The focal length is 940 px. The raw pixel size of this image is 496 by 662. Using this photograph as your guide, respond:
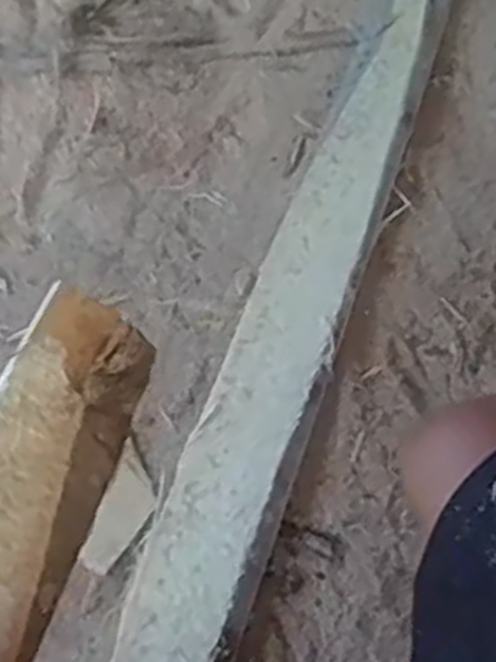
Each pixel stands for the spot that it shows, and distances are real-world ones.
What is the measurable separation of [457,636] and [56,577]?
8.77 inches

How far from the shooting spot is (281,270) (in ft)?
2.987

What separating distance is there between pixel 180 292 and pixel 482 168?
0.353 meters

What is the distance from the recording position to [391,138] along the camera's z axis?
0.984 metres

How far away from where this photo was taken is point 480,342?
88.7 centimetres

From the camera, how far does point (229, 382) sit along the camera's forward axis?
847 millimetres

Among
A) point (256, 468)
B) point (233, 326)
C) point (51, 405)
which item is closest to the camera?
point (51, 405)

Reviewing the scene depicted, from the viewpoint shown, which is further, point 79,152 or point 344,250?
point 79,152

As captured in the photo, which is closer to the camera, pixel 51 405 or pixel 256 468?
pixel 51 405

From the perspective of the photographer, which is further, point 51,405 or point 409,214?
point 409,214

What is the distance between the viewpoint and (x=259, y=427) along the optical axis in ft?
2.699

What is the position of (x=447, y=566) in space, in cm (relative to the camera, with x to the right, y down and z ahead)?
(10.9, 12.8, 51.9)

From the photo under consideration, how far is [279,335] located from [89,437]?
1.083 feet

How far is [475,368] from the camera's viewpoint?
0.874 metres

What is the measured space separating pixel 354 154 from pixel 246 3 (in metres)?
0.294

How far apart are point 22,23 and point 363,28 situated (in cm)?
40.9

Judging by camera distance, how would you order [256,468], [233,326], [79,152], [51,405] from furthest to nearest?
[79,152] > [233,326] > [256,468] > [51,405]

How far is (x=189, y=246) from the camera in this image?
947 mm

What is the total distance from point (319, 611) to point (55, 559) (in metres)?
0.295

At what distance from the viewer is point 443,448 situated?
53.4 cm

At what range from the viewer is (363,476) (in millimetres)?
821

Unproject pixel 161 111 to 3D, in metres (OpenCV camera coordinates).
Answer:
(-0.096, -0.248, 1.048)

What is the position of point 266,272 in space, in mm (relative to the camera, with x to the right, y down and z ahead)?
(19, -58, 916)
